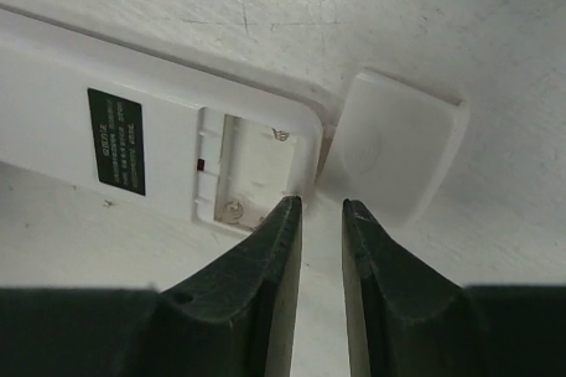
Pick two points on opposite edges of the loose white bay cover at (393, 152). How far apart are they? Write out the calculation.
Actual size ≈ 3.6 cm
Endpoints: (335, 132), (447, 172)
Size in pixels = √((447 - 335)² + (172 - 132)²) = 119 px
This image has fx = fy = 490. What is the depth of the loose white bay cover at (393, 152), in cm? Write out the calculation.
Depth = focal length × actual size / size in pixels = 490 × 3.6 / 119 = 14.8 cm
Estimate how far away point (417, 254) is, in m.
0.174
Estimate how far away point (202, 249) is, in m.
0.198
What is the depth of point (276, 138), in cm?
15.3
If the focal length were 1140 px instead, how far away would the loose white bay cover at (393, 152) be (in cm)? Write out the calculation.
Depth = focal length × actual size / size in pixels = 1140 × 3.6 / 119 = 34.5 cm
